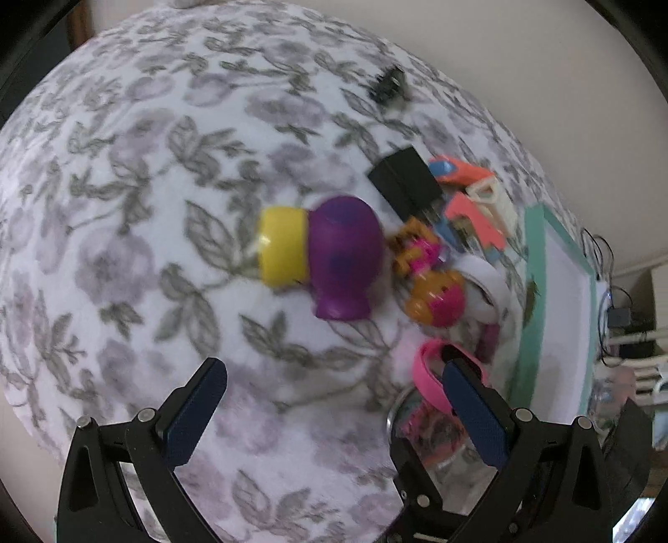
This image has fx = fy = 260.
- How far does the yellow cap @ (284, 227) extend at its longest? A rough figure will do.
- It's 40 mm long.
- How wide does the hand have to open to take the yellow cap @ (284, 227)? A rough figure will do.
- Best guess: 23 mm.
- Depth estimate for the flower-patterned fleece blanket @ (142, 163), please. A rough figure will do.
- It's 141 mm away.
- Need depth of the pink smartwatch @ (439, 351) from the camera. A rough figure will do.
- Its depth is about 170 mm.
